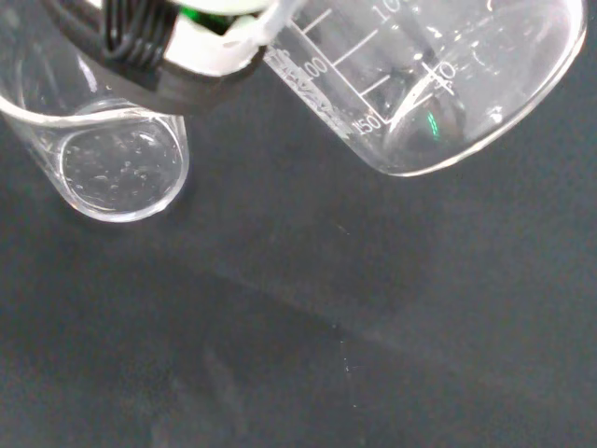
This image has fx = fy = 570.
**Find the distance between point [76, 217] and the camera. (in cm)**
27.3 cm.

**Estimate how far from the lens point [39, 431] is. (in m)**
0.241 m.

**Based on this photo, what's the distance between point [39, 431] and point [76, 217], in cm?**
9.6 cm.

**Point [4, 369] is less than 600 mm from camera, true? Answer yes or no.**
Yes.

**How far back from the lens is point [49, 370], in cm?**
25.0 cm.

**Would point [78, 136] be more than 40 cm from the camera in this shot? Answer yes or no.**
No.

